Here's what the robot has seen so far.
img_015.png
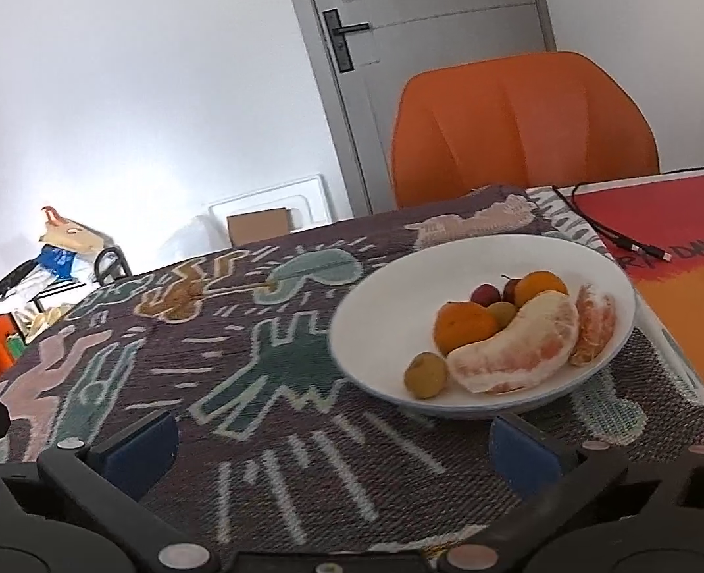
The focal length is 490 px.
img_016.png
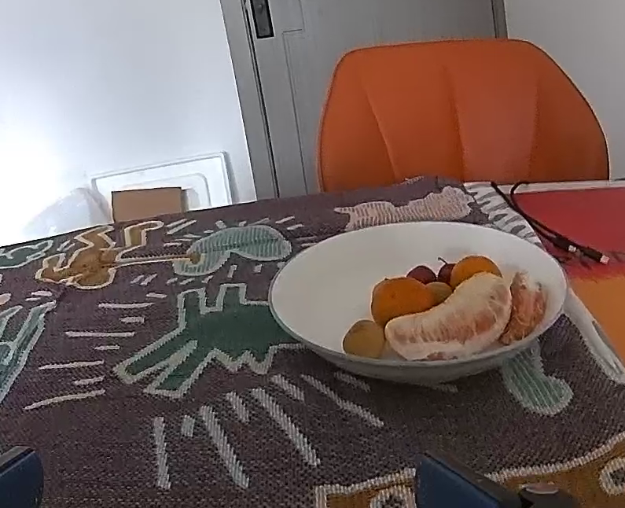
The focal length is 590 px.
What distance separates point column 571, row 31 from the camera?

Approximately 51.8 in.

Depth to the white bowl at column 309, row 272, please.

Approximately 17.3 in.

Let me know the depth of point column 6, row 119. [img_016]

Approximately 69.7 in.

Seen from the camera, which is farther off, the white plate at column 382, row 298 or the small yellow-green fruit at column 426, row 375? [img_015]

The white plate.

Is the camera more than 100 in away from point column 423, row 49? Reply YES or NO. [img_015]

NO.

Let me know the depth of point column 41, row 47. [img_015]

Approximately 61.1 in.

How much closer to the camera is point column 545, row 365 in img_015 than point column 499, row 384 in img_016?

3.0 in.

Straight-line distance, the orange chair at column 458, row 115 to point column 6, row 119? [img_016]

Approximately 60.6 in.

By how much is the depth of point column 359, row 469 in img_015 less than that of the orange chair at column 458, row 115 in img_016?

26.6 in.

